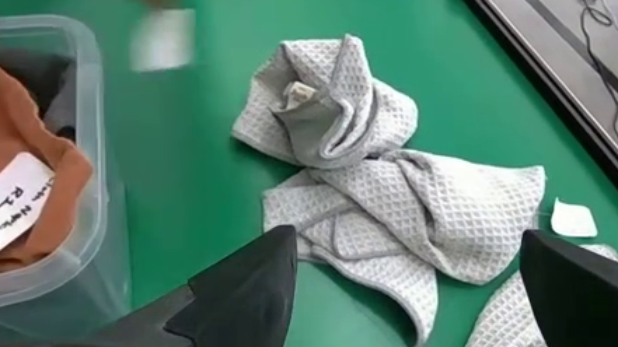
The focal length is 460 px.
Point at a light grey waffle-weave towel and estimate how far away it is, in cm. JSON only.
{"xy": [344, 118], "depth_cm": 35.9}
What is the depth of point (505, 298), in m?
0.37
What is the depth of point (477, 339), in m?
0.34
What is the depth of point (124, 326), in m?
0.06
